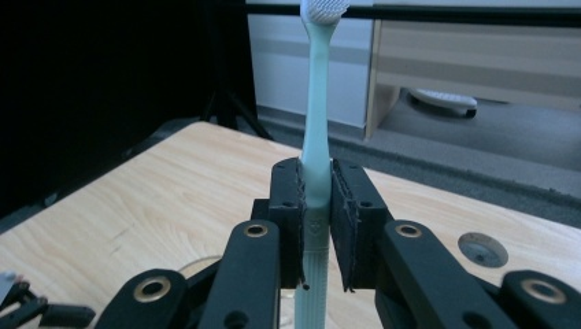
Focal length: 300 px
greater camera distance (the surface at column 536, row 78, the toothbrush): The surface at column 536, row 78
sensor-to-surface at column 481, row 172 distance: 53 in
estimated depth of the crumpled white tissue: No crumpled white tissue in view
